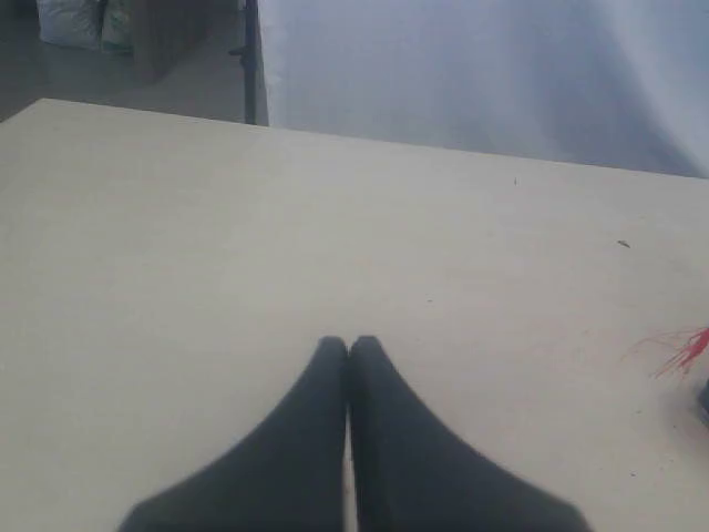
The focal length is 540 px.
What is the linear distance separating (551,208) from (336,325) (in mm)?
306

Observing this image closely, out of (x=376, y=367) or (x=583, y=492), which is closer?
(x=376, y=367)

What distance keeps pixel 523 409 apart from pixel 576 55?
1.878 ft

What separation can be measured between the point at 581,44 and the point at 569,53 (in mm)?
17

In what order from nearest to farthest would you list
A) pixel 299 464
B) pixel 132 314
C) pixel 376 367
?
pixel 299 464
pixel 376 367
pixel 132 314

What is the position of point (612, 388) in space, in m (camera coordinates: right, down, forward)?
(0.173, 0.098, 0.366)

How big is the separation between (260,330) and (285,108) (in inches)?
20.17

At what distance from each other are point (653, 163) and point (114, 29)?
2162 millimetres

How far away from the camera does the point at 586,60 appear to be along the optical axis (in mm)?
746

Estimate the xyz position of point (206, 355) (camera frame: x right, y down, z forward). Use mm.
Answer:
(-92, 72, 346)

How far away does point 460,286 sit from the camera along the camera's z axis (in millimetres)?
441

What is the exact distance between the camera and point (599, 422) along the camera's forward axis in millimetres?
339

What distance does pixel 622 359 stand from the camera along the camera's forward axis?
0.39 metres

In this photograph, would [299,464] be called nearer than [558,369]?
Yes

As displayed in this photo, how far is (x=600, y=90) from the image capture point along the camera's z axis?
2.512 ft

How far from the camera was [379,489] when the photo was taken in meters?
0.06

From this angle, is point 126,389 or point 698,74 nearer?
point 126,389

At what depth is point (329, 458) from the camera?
0.227 feet

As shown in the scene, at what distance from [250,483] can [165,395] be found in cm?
28.0

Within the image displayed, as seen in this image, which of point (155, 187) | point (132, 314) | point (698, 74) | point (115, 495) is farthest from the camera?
point (698, 74)

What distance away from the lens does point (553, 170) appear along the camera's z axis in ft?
2.16

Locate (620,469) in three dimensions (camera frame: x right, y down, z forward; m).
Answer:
(0.152, 0.129, 0.312)

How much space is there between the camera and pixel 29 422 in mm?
293
